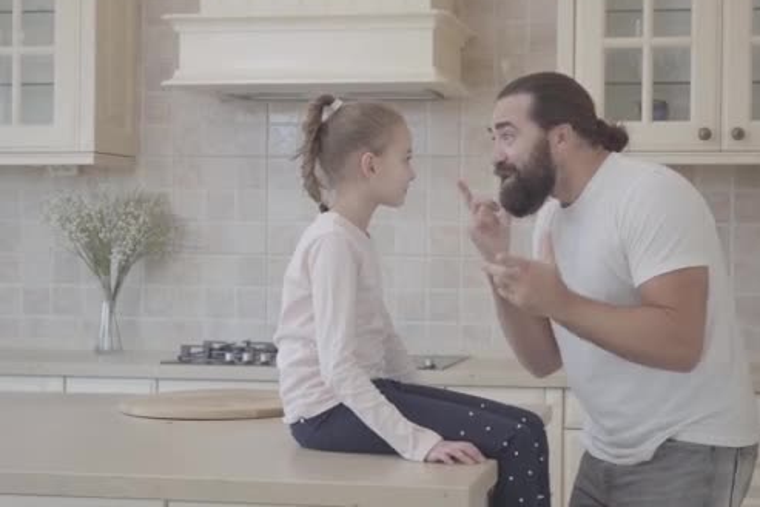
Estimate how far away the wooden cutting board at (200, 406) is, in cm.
245.1
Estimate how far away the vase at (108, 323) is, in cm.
414.5
